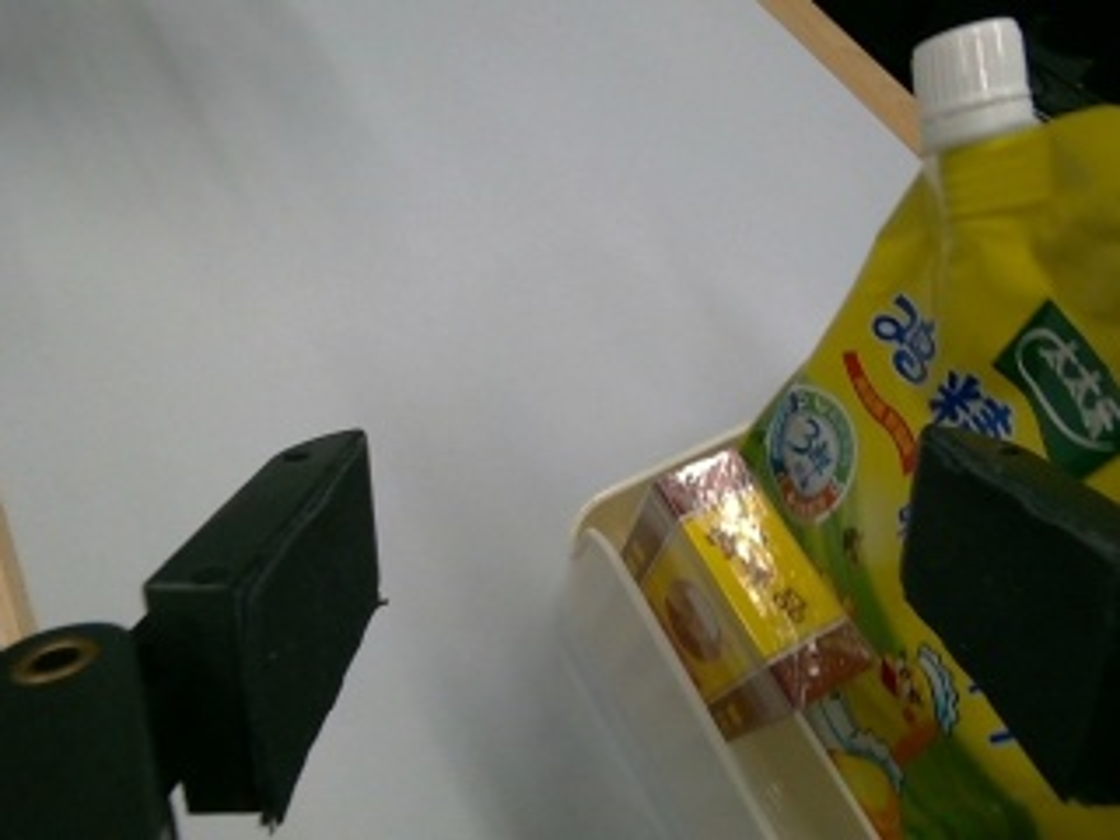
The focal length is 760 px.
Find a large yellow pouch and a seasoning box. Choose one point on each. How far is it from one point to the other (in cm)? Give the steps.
Large yellow pouch: at (1076, 320), depth ≈ 14.2 cm
Seasoning box: at (768, 638), depth ≈ 16.8 cm
Difference across the image ≈ 8.5 cm
Depth difference = 16.8 − 14.2 = 2.6 cm
Straight-line distance = √(difference across the image² + depth difference²) = √(8.5² + 2.6²) = 8.9 cm
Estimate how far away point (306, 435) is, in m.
0.308
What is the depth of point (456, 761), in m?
0.258
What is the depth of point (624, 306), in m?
0.371
